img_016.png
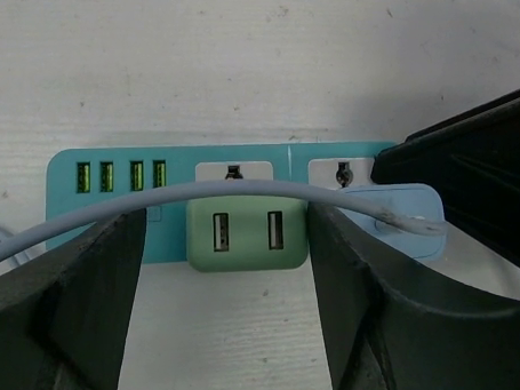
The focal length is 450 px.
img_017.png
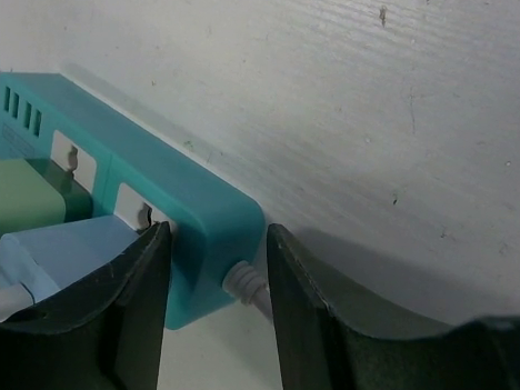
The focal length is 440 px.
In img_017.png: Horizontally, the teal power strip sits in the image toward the left.
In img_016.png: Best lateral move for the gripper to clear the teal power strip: right.
